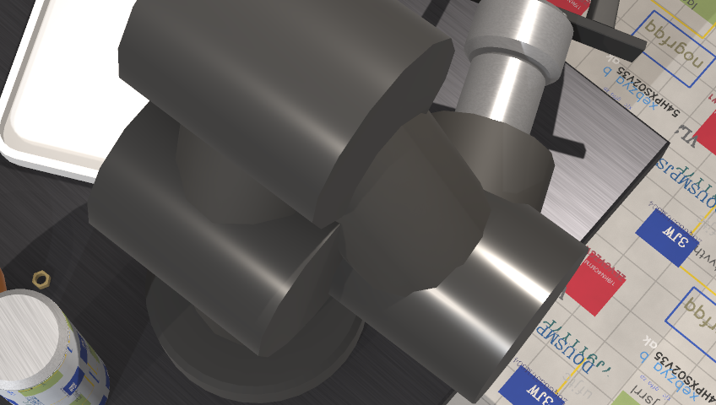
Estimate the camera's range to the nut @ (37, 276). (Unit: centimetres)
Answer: 85.2 cm
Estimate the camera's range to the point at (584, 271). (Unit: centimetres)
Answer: 150.3 cm
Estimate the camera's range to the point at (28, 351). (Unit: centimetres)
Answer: 70.3 cm
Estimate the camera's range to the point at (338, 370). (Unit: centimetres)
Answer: 83.6 cm
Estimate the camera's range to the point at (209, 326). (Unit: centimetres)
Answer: 80.2 cm
